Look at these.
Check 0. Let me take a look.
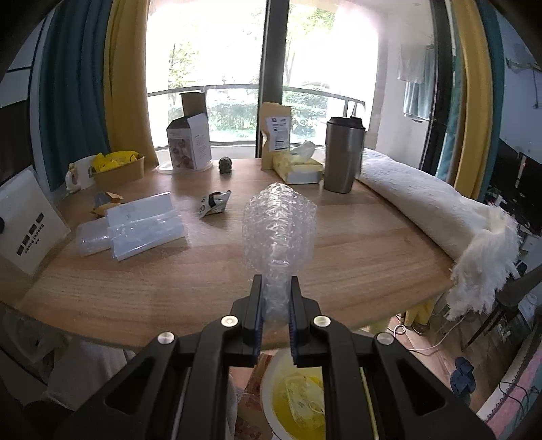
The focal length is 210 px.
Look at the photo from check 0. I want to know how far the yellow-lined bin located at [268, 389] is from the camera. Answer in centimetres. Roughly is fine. 22 cm
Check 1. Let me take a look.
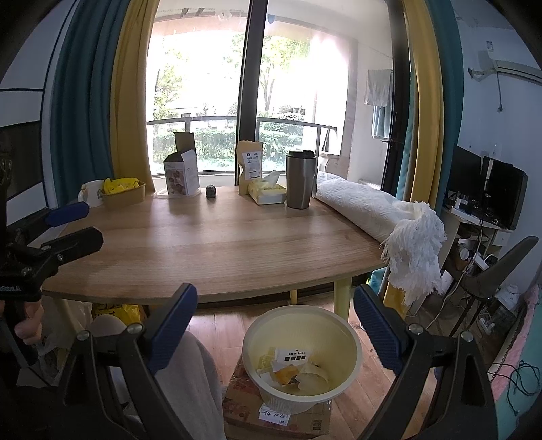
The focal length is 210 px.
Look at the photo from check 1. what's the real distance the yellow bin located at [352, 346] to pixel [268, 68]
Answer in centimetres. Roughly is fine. 250 cm
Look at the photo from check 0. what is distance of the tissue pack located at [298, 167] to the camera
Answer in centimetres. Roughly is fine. 46 cm
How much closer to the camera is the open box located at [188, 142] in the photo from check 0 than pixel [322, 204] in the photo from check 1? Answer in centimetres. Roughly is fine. 18 cm
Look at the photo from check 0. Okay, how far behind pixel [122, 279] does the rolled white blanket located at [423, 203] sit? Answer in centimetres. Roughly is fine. 10 cm
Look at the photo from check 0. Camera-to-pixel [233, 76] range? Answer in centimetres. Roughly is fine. 165 cm
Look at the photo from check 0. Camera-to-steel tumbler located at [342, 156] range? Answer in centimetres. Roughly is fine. 40 cm
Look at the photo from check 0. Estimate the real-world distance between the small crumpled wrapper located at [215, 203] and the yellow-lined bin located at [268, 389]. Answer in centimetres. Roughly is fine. 30 cm
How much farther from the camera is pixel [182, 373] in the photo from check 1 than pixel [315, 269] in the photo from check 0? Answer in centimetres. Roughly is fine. 4 cm
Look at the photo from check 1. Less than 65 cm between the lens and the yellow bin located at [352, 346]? yep
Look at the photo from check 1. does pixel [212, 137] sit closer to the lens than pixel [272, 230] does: nope
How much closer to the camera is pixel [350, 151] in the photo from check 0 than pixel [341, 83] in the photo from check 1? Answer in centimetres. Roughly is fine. 163 cm
